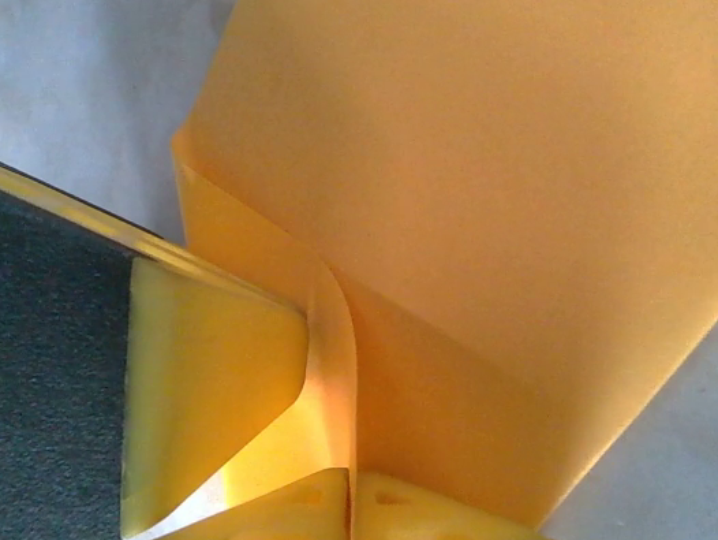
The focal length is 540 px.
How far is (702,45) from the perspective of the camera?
0.067 meters

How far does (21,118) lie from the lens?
5.85 inches

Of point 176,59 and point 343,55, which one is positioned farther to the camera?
point 176,59

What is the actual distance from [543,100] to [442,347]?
0.039 metres

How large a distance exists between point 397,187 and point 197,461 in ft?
0.169

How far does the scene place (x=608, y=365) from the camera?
0.073 meters

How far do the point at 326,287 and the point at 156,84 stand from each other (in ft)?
0.209

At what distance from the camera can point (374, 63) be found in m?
0.091

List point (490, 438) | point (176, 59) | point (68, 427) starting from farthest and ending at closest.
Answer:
point (176, 59), point (490, 438), point (68, 427)

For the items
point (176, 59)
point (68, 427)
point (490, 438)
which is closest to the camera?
point (68, 427)

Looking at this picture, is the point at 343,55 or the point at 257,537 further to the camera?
the point at 343,55

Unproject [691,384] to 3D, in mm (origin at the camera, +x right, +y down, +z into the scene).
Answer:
(42, 15, 68)

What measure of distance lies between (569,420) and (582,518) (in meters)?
0.014

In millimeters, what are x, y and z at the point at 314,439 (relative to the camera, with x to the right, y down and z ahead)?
(-8, 31, 96)

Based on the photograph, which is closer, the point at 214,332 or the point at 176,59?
the point at 214,332

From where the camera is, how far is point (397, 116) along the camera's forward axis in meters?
0.089

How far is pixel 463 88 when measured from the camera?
0.083 metres

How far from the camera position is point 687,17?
68mm

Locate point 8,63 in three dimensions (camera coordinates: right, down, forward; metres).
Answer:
(-0.099, -0.058, 0.151)

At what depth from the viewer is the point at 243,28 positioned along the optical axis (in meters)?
0.106

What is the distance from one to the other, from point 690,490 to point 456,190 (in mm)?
51

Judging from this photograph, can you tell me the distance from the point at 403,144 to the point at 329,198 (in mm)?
16

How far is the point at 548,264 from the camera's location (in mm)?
77
